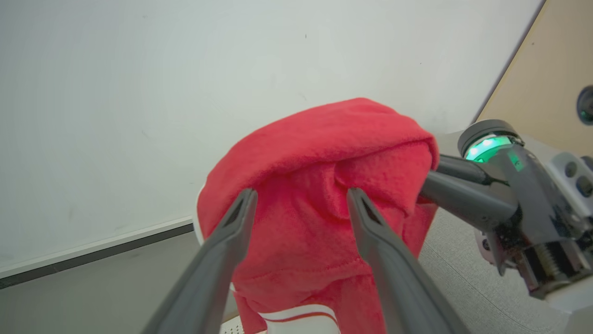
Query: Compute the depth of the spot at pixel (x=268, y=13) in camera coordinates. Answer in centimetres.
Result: 52.6 cm from the camera.
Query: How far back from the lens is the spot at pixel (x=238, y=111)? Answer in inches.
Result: Its depth is about 24.6 in.
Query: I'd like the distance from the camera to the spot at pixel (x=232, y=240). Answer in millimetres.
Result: I'd say 80 mm.
